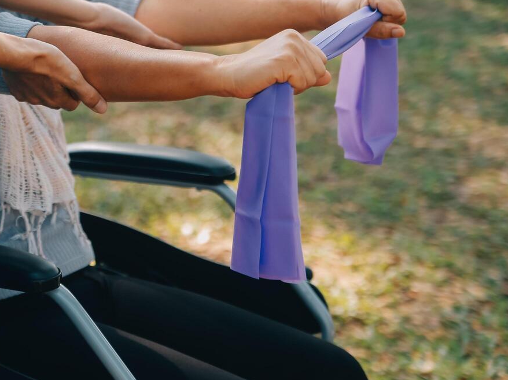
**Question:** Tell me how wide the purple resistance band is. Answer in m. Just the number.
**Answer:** 0.15

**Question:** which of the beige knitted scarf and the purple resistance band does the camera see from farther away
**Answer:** beige knitted scarf

